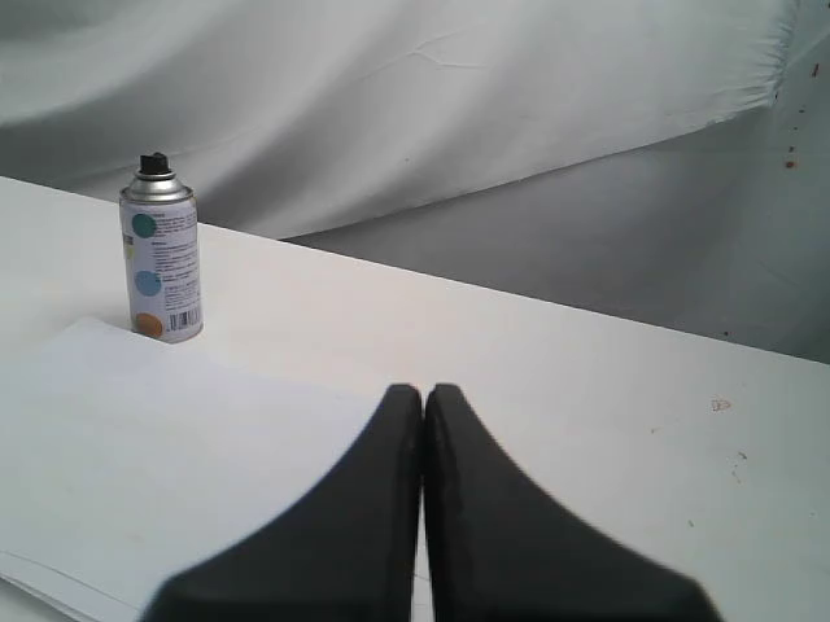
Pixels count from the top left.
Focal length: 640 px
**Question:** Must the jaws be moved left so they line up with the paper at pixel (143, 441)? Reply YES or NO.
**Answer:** YES.

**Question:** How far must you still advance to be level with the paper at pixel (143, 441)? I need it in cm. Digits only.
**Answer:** 27.4

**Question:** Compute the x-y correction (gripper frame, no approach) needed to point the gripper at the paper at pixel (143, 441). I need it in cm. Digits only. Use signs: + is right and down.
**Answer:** -18.2, 18.0

